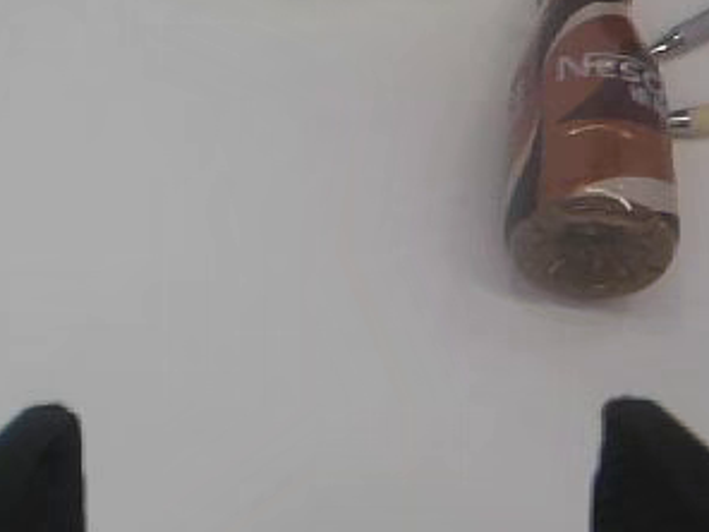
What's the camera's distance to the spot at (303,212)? The distance from the camera to the spot at (303,212) is 435 millimetres.
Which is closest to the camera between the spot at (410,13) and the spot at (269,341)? Of the spot at (410,13) and the spot at (269,341), nearest the camera position is the spot at (269,341).
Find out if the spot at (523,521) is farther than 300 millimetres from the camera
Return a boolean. true
